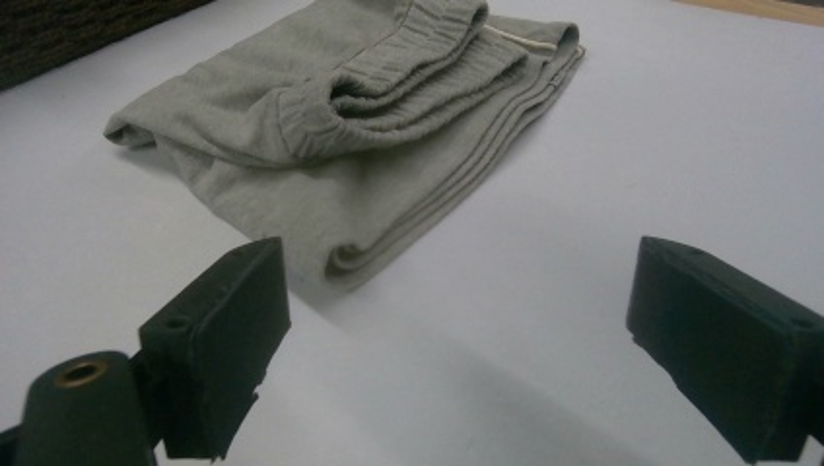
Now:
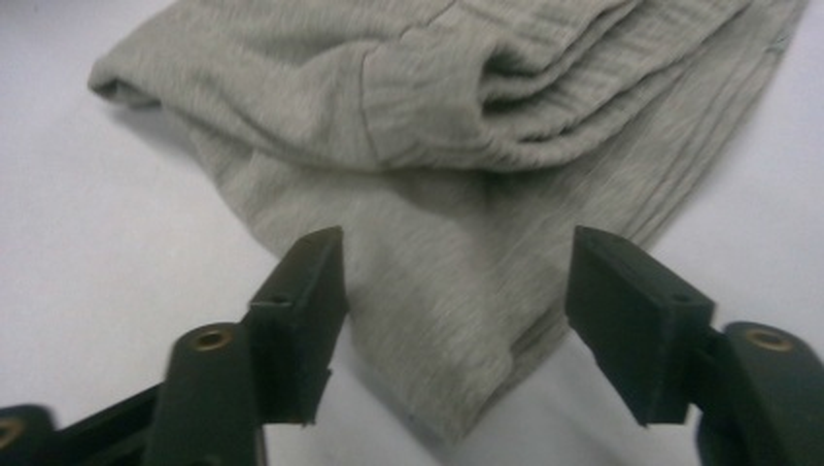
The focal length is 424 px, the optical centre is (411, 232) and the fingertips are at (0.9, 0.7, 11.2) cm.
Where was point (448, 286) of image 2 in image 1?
[330, 217]
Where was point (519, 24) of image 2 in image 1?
[373, 73]
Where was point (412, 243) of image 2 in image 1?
[311, 198]
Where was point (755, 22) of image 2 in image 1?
[536, 69]
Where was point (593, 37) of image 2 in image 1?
[419, 78]
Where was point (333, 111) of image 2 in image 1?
[262, 128]
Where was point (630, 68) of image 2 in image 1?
[441, 93]
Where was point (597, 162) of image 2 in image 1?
[432, 151]
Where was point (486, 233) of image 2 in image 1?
[359, 192]
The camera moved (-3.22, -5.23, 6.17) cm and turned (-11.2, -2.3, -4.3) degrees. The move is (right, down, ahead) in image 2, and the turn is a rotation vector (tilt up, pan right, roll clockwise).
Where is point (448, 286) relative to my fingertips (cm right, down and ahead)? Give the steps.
Match in image 1: (330, 217)
Lens distortion: small
Without the rotation = (330, 217) rotated by (11.2, 2.3, 4.3) degrees = (350, 127)
Parallax in y = 127 - 286 = -159 px
Pixels from centre = 127 - 232 = -105 px
Depth = (focal length * move down - pixels from centre * move ahead) / parallax = (424 * (-5.23) - (-105) * 6.17) / (-159) = (-2217.52 - (-647.85)) / (-159) = -1569.67 / (-159) = 9.9 cm
Right of the camera = (x - centre x) * depth / focal length = (448 - 411) * 9.9 / 424 = 0.9 cm
Down from the camera = (y - centre y) * depth / focal length = (286 - 232) * 9.9 / 424 = 1.3 cm
Offset = (right, down, depth) - fingertips = (0.9, 1.3, 9.9) - (0.9, 0.7, 11.2) = (0.0, 0.6, -1.3) cm
Is that point where the fingertips would close? yes
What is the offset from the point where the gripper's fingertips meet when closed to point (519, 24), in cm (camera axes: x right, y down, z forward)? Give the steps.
Match in image 1: (373, 73)
Lens distortion: small
Without the rotation = (373, 73) rotated by (11.2, 2.3, 4.3) degrees = (404, -32)
Parallax in x = 404 - 519 = -115 px
Pixels from centre = 404 - 411 = -7 px
Depth = (focal length * move right - pixels from centre * move ahead) / parallax = (424 * (-3.22) - (-7) * 6.17) / (-115) = (-1365.28 - (-43.19)) / (-115) = -1322.09 / (-115) = 11.5 cm
Right of the camera = (x - centre x) * depth / focal length = (519 - 411) * 11.5 / 424 = 2.9 cm
Down from the camera = (y - centre y) * depth / focal length = (24 - 232) * 11.5 / 424 = -5.6 cm
Offset = (right, down, depth) - fingertips = (2.9, -5.6, 11.5) - (0.9, 0.7, 11.2) = (2.0, -6.3, 0.3) cm
Is that point where the fingertips would close? no
